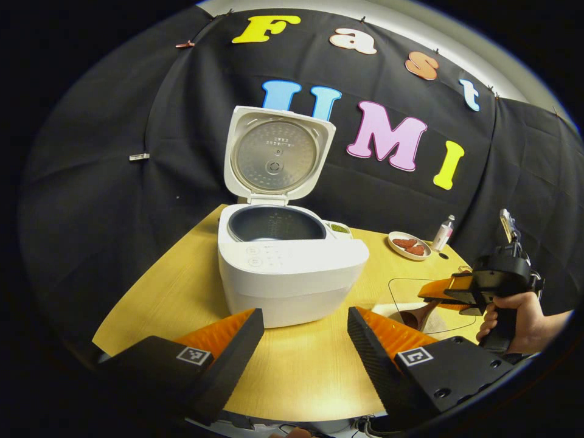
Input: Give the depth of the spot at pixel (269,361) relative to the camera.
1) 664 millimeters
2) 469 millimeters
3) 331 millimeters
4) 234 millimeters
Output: 4
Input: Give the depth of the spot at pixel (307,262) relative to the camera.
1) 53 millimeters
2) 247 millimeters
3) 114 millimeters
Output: 2
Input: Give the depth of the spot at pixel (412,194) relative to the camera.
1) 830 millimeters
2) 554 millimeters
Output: 1
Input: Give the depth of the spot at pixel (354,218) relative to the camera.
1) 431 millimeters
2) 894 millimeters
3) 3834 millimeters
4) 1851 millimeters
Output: 2
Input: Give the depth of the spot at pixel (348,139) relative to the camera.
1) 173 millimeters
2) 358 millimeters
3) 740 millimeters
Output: 3
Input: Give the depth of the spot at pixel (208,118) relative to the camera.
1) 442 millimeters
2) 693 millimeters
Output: 2
